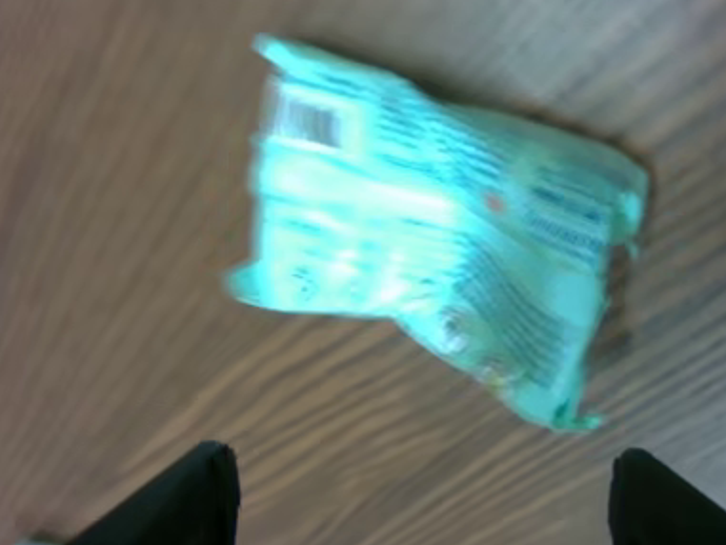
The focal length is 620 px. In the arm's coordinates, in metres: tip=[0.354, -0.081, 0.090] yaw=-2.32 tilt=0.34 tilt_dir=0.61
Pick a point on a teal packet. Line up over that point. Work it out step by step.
Teal packet: pixel (448, 214)
Spot straight below the gripper: (516, 322)
Error right in the picture ≈ -0.020 m
Error up in the picture ≈ 0.021 m
Picture right, in the arm's axes = (cos(yaw), sin(yaw)) = (cos(-2.32), sin(-2.32)) = (-0.681, -0.732)
Picture up, in the arm's axes = (-sin(yaw), cos(yaw)) = (0.732, -0.681)
Move = error right * picture right + error up * picture up = -0.020 * (-0.681, -0.732) + 0.021 * (0.732, -0.681) = (0.029, 0.000) m
New position = tip + move = (0.354, -0.081) + (0.029, 0.000) = (0.383, -0.081) m
Distance to move = sqrt(0.029^2 + 0.000^2) = 0.029 m
Lined up already (within 0.02 m)? 0.029 >= 0.02, so no
